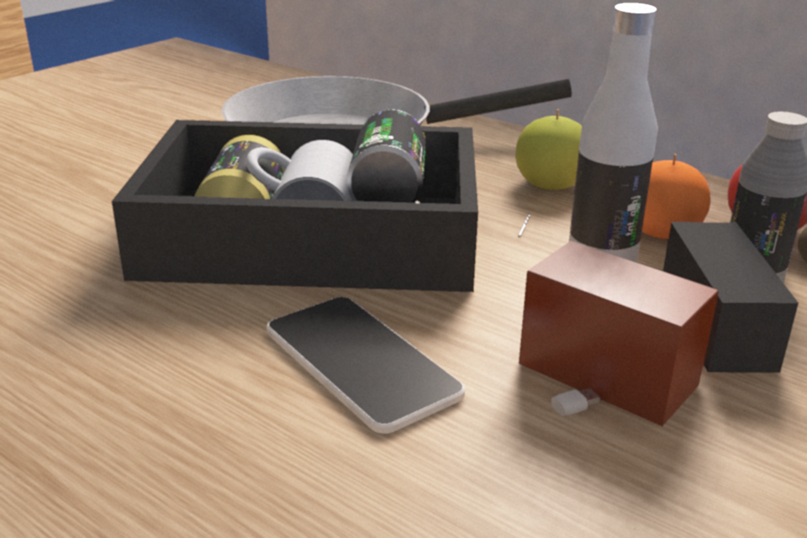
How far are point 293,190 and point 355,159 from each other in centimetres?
13.1

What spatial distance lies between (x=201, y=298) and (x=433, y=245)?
19.8 centimetres

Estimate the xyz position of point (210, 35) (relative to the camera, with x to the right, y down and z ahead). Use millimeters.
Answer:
(-1033, -1249, 4789)

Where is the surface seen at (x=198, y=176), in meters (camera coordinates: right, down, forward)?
(-0.211, -0.095, 0.921)

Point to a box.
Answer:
(616, 329)

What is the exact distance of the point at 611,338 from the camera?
60.2 centimetres

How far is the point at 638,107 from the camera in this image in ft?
2.27

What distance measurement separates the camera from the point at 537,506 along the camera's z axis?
536 mm

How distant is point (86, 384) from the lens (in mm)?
637

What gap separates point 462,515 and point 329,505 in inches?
3.12

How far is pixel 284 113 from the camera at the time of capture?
1.12 metres

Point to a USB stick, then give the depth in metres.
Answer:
(574, 401), 0.611 metres

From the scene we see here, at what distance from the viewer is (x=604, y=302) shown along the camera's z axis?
1.952ft

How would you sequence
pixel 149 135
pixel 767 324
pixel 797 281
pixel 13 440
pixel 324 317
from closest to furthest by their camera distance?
pixel 13 440, pixel 767 324, pixel 324 317, pixel 797 281, pixel 149 135

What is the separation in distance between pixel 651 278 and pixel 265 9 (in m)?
5.07

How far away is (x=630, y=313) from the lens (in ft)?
1.92

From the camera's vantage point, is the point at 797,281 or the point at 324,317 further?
the point at 797,281

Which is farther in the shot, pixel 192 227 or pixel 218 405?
pixel 192 227

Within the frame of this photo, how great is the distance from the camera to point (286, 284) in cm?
76.3
